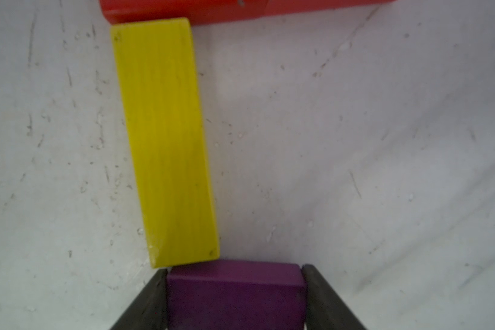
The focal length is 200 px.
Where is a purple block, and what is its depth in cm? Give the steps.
Location: (232, 301)
Edges: (167, 298), (305, 306)
Apparent size = √((305 - 167)² + (306 - 298)²) = 138 px
Real size ≈ 5.7 cm
Distance from the camera = focal length × real size / apparent size = 200 × 5.7 / 138 = 8.3 cm
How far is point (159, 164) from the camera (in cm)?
8.1
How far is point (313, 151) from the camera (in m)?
0.098
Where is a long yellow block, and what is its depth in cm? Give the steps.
Location: (153, 46)
Edges: (130, 147), (203, 136)
Apparent size = √((203 - 130)² + (147 - 136)²) = 74 px
Real size ≈ 2.9 cm
Distance from the camera = focal length × real size / apparent size = 200 × 2.9 / 74 = 7.8 cm
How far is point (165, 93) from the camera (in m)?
0.078
